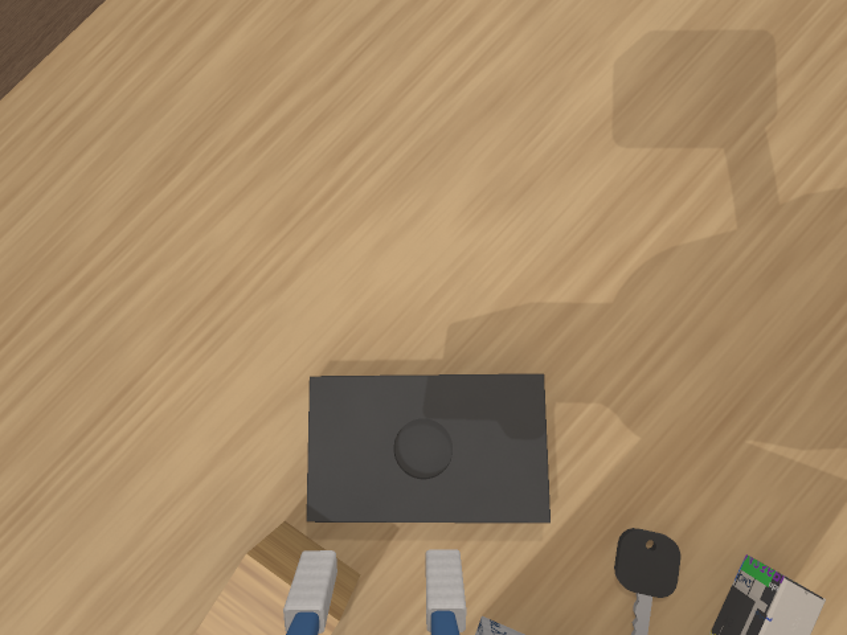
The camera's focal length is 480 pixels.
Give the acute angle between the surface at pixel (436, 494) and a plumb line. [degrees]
90
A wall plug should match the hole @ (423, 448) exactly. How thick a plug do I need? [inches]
0.9
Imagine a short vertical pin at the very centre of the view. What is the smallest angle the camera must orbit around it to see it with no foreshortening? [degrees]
82
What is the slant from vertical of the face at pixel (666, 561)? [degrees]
90
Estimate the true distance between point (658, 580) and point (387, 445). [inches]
4.5
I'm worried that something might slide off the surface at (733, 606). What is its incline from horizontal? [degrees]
90
